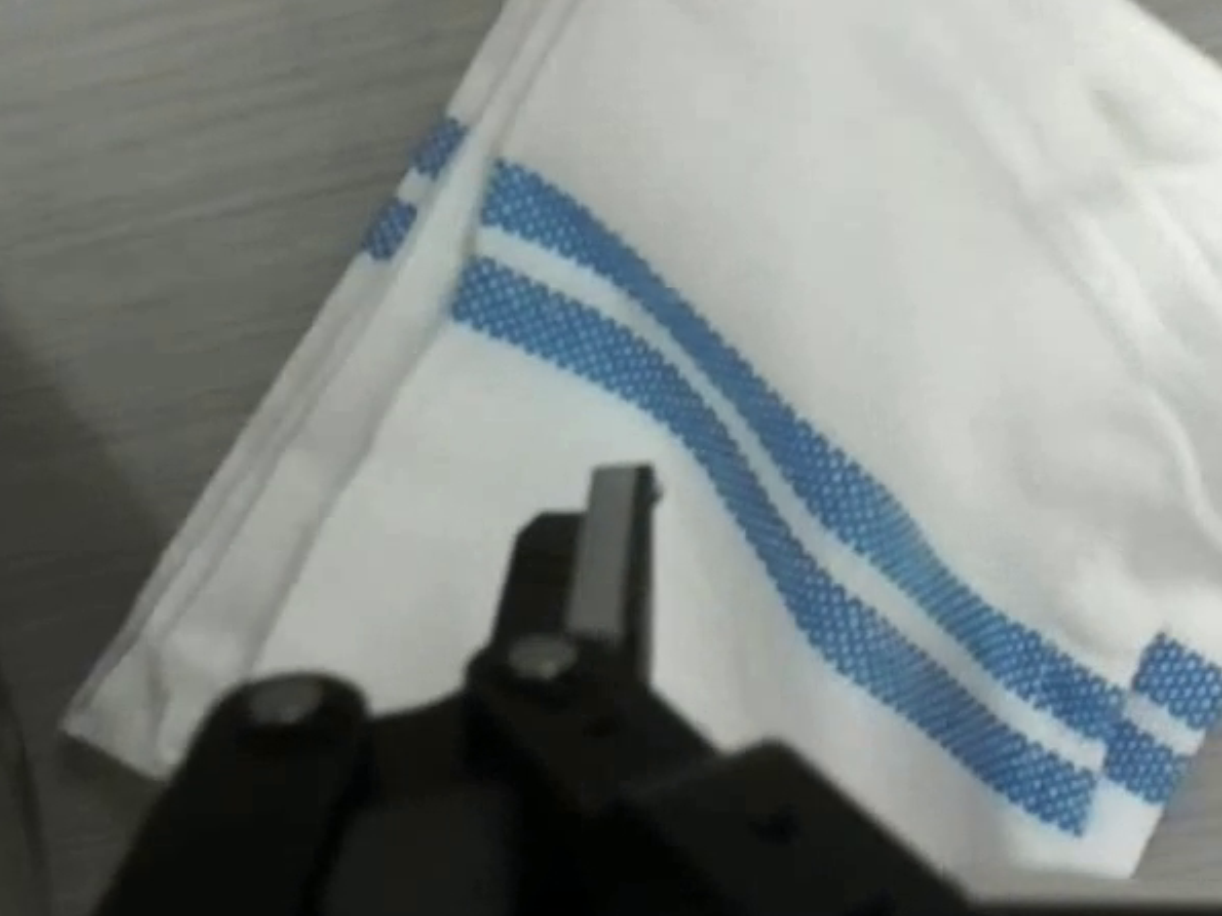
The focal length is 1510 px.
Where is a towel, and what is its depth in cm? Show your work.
Location: (853, 239)
Edges: (386, 206), (1184, 768)
Span in pixels = sqrt((1184 - 386)^2 + (768 - 206)^2) = 976 px
Physical span: about 15.0 cm
Depth = focal length * physical span / span in pixels = 1510 * 15.0 / 976 = 23.2 cm
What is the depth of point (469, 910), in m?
0.11
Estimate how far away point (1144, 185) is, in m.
0.22
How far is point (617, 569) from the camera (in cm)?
13.6
